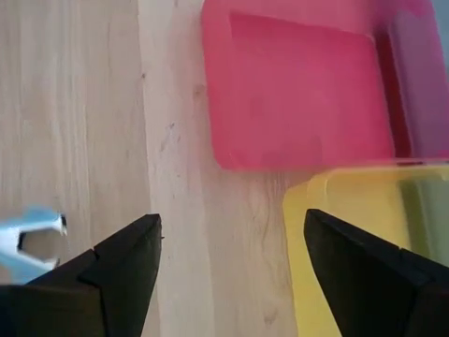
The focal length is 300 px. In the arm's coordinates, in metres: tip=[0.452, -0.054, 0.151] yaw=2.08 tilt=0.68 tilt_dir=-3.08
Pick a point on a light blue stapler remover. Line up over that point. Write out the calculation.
Light blue stapler remover: at (1, 234)
Going straight down, the gripper lands at: (154, 234)
Error right in the picture ≈ -0.104 m
Error up in the picture ≈ -0.002 m
Picture right, in the arm's axes = (cos(yaw), sin(yaw)) = (cos(2.08), sin(2.08)) = (-0.487, 0.873)
Picture up, in the arm's axes = (-sin(yaw), cos(yaw)) = (-0.873, -0.487)
Move = error right * picture right + error up * picture up = -0.104 * (-0.487, 0.873) + (-0.002) * (-0.873, -0.487) = (0.052, -0.090) m
Goal = tip + move = (0.452, -0.054) + (0.052, -0.090) = (0.504, -0.144) m
Distance to move = sqrt(0.052^2 + (-0.090)^2) = 0.104 m
Lined up already (within 0.02 m)? 0.104 >= 0.02, so no
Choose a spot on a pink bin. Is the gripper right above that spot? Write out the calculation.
Pink bin: at (329, 97)
Going straight down, the gripper lands at: (154, 234)
Error right in the picture ≈ 0.192 m
Error up in the picture ≈ 0.153 m
Picture right, in the arm's axes = (cos(yaw), sin(yaw)) = (cos(2.08), sin(2.08)) = (-0.487, 0.873)
Picture up, in the arm's axes = (-sin(yaw), cos(yaw)) = (-0.873, -0.487)
Move = error right * picture right + error up * picture up = 0.192 * (-0.487, 0.873) + 0.153 * (-0.873, -0.487) = (-0.227, 0.093) m
Goal = tip + move = (0.452, -0.054) + (-0.227, 0.093) = (0.225, 0.039) m
Distance to move = sqrt((-0.227)^2 + 0.093^2) = 0.245 m
Lined up (within 0.02 m)? 0.245 >= 0.02, so no
